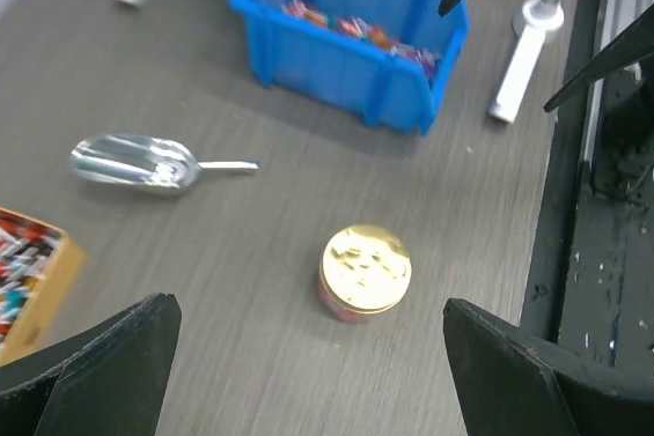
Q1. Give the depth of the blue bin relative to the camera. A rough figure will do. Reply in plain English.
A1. Somewhere near 19 inches.

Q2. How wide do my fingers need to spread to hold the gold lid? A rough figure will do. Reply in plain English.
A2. About 3 inches.

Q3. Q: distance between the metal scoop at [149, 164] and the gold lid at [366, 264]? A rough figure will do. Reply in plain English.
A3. Around 9 inches, point to point.

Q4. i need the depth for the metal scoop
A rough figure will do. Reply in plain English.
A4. Its depth is about 18 inches.

